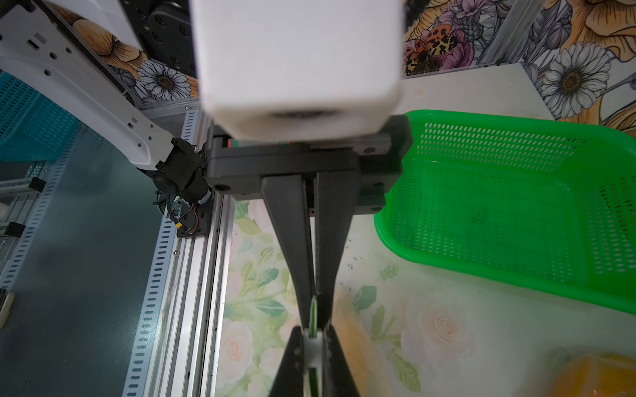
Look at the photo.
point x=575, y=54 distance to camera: 16.2 inches
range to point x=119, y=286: 17.7 inches
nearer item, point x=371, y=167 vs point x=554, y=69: Point x=371, y=167
